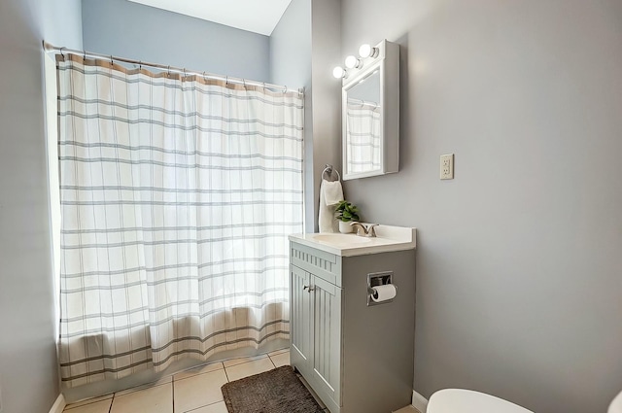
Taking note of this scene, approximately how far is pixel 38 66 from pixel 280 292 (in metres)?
1.96

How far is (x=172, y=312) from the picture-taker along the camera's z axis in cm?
185

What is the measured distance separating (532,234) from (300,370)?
1509 mm

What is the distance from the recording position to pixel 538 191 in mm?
1034

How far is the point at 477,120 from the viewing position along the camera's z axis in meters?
1.23

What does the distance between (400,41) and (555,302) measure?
1467 millimetres

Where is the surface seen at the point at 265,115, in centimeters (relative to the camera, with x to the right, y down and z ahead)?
(-34, -68, 209)

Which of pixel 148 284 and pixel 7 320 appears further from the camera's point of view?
pixel 148 284

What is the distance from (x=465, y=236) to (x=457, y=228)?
5 cm

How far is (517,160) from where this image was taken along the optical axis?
3.58 ft

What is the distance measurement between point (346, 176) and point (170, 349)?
166cm

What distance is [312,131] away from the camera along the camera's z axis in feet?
6.89

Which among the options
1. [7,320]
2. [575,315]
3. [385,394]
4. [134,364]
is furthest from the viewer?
[134,364]

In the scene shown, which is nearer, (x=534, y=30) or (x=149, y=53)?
(x=534, y=30)

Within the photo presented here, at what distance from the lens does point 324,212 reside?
2.04m

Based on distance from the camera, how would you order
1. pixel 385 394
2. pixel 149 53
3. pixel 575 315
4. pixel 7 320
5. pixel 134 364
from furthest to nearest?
pixel 149 53, pixel 134 364, pixel 385 394, pixel 7 320, pixel 575 315

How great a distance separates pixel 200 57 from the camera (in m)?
2.65

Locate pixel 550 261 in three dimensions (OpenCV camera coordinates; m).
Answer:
(0.86, 0.20, 1.01)

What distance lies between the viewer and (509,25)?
3.63 ft

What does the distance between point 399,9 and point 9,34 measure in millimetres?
1884

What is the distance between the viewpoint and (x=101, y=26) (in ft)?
7.50

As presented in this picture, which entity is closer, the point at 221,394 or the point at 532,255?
the point at 532,255

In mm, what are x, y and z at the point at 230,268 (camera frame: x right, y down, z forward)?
(-576, 447, 2020)
